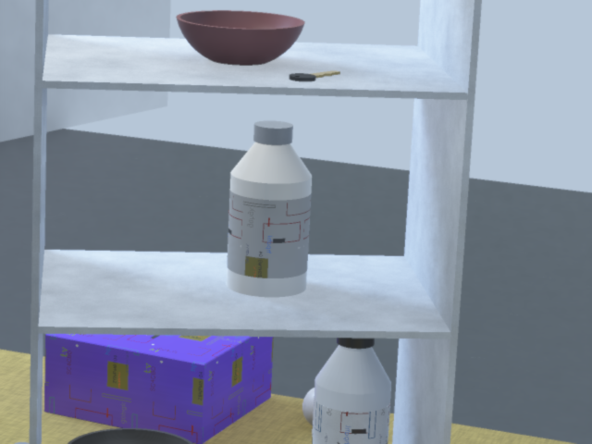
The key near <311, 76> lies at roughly 4.5 ft from the camera.
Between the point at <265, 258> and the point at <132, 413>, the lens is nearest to the point at <265, 258>.
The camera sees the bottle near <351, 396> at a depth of 4.9 ft.
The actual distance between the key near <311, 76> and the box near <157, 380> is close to 1.3 ft.
